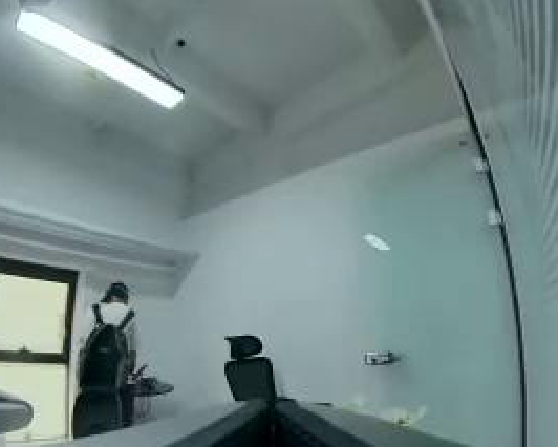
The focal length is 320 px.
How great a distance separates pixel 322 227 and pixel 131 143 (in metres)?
2.348

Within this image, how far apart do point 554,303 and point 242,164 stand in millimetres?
3063

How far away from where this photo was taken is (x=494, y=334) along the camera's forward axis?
146.3 cm

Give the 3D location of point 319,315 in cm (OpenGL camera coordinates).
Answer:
(29.4, -65.9, -219.5)

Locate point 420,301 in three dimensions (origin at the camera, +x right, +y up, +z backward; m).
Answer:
(0.852, -0.461, -1.781)

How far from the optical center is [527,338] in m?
0.660

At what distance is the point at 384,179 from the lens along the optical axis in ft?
7.069

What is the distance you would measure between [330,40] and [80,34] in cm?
193.0

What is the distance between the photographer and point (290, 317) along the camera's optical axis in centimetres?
234.9

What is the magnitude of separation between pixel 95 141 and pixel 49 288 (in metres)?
1.548

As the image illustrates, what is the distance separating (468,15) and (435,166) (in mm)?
1561

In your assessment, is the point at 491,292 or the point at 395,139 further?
the point at 395,139

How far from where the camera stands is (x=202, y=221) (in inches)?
133.79

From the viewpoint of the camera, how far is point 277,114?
10.316 feet

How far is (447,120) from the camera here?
6.608 feet

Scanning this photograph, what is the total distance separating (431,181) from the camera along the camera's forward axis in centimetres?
193.3

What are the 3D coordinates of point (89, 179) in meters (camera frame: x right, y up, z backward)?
(-1.870, 0.449, -2.845)

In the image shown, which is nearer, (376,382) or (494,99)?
(494,99)

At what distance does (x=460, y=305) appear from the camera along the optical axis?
1.625 metres

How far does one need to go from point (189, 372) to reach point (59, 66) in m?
3.130

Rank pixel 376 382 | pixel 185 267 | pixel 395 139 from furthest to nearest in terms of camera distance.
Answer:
pixel 185 267 > pixel 395 139 > pixel 376 382

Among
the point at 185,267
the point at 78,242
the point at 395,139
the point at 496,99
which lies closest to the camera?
the point at 496,99

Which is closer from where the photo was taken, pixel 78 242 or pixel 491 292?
pixel 491 292
